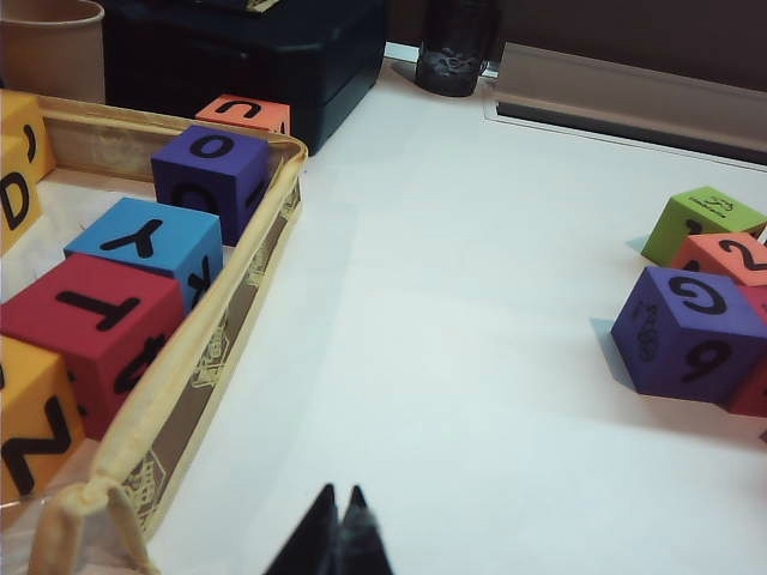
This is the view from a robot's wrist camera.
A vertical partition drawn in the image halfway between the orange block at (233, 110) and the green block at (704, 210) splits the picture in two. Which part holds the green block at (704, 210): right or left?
right
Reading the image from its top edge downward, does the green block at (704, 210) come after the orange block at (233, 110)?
yes
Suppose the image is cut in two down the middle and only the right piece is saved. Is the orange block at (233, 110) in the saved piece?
no
